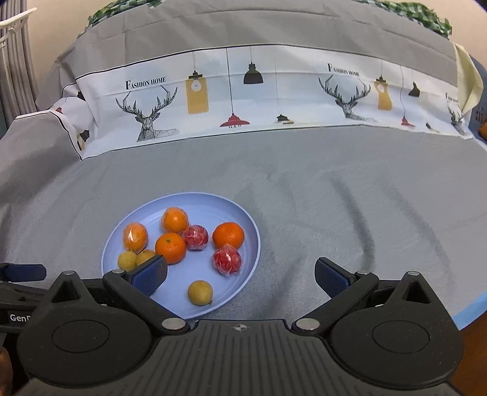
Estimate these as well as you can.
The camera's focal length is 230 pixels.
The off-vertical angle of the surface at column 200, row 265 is 88 deg.
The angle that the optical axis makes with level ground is 38 deg.
